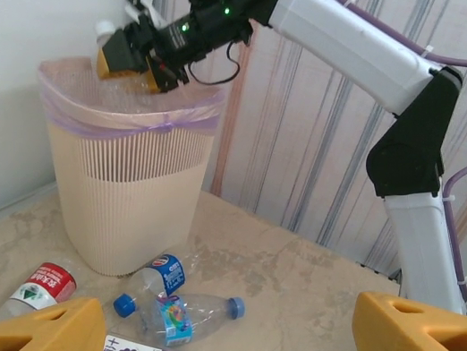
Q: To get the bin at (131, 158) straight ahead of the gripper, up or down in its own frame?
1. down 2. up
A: 1.
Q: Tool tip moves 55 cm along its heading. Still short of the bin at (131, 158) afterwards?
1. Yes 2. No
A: 2.
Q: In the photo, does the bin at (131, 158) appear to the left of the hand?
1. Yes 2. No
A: 1.
